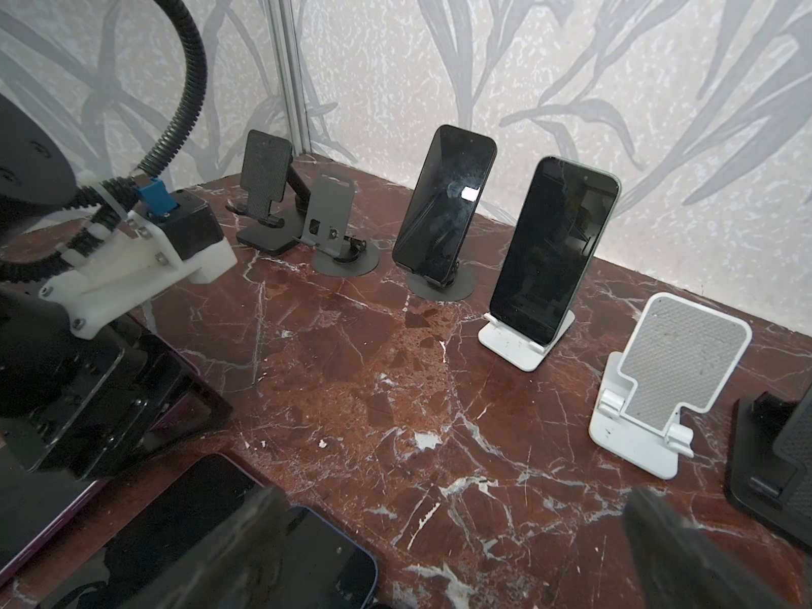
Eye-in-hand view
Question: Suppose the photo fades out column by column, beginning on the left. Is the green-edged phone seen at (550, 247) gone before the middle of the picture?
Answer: no

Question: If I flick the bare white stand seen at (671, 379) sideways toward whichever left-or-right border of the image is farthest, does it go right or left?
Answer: left

